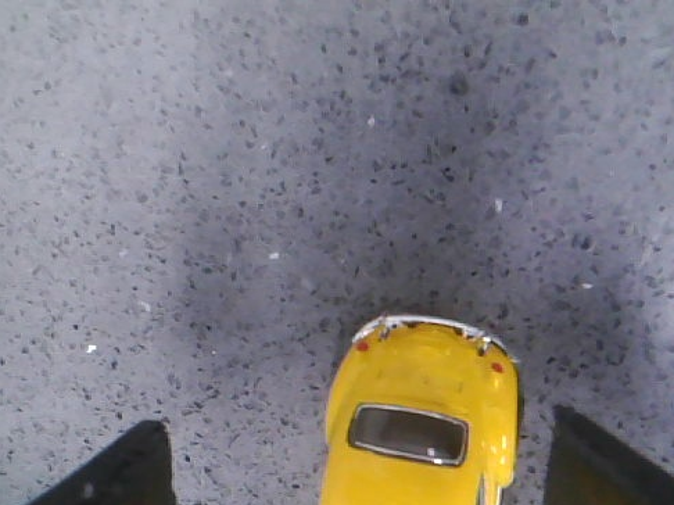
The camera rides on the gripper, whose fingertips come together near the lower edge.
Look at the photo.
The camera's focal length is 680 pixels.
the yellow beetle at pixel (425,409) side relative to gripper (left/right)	Right
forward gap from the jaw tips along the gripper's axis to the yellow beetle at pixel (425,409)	2.4 centimeters
